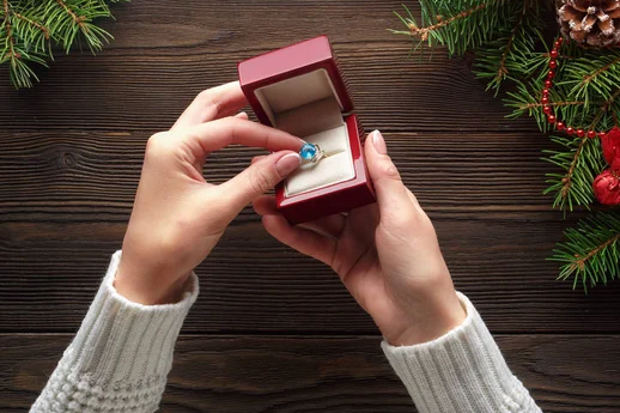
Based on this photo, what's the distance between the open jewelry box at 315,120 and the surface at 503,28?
~161 mm

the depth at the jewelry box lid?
The depth is 555 mm.

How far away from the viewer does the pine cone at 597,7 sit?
Depth: 613 mm.

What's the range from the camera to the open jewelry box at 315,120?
I'd say 605 mm.

